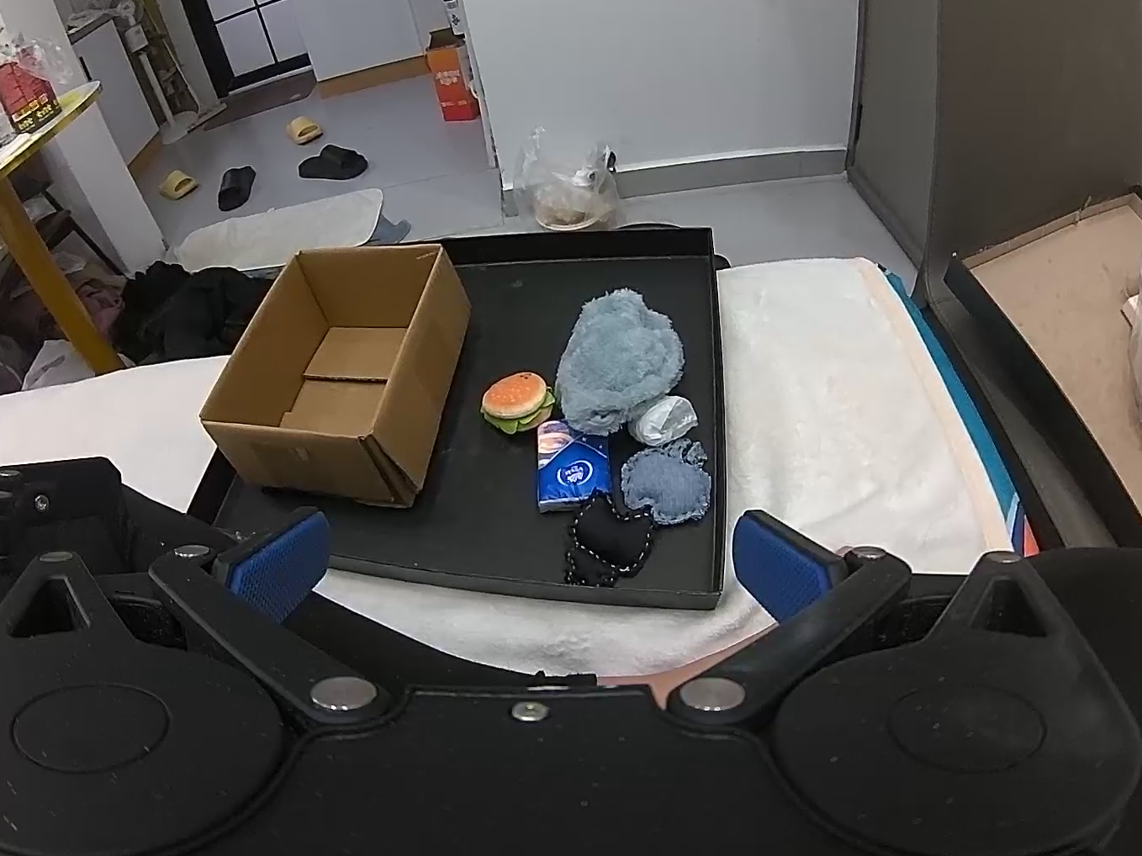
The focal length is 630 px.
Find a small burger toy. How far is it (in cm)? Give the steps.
Position in the image: (517, 401)
Edges: (485, 419), (549, 387)
Apparent size = sqrt((549 - 485)^2 + (419 - 387)^2) = 72 px
True size: about 5.4 cm
Depth = focal length * true size / apparent size = 630 * 5.4 / 72 = 47.2 cm
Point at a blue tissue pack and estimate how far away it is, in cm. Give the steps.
Position in the image: (572, 468)
Edges: (537, 466), (610, 466)
Apparent size = 610 - 537 = 73 px
True size: about 5.0 cm
Depth = focal length * true size / apparent size = 630 * 5.0 / 73 = 43.2 cm
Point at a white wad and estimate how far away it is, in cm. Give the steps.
Position in the image: (664, 420)
Edges: (636, 439), (692, 405)
Apparent size = sqrt((692 - 636)^2 + (439 - 405)^2) = 66 px
True size: about 4.5 cm
Depth = focal length * true size / apparent size = 630 * 4.5 / 66 = 43.0 cm
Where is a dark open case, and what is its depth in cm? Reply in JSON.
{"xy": [1051, 330], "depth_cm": 40.7}
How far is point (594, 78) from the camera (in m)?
1.268
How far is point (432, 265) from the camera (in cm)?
51.3
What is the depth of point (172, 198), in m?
1.981
